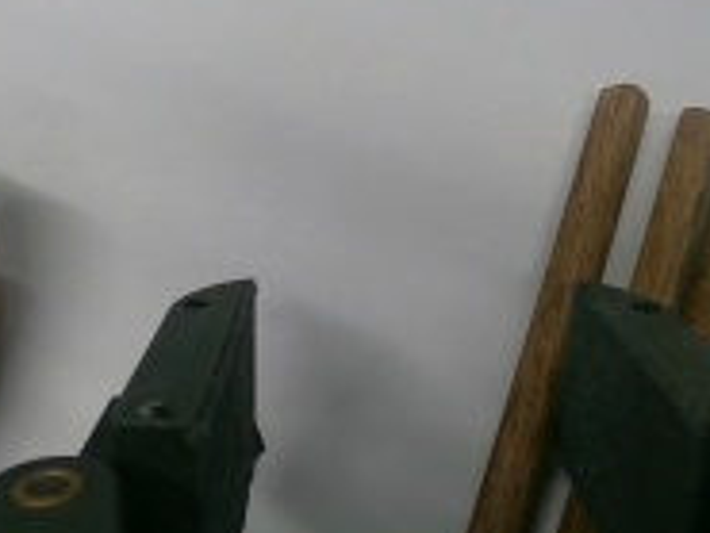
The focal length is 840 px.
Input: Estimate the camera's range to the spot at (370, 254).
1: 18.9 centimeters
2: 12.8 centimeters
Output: 2: 12.8 centimeters
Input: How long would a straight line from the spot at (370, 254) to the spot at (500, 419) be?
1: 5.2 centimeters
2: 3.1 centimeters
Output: 2: 3.1 centimeters
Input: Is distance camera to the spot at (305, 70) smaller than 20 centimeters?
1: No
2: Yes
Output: 2: Yes
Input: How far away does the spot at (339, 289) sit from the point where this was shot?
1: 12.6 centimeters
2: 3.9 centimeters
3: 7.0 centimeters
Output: 1: 12.6 centimeters
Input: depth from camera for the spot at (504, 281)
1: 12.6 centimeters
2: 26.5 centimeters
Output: 1: 12.6 centimeters
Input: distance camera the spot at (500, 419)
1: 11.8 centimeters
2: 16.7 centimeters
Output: 1: 11.8 centimeters
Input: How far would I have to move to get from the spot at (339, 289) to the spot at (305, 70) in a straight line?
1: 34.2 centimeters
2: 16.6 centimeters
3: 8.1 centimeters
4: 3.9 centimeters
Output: 4: 3.9 centimeters
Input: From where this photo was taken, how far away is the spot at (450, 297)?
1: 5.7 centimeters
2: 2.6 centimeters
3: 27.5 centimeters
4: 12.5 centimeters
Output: 4: 12.5 centimeters
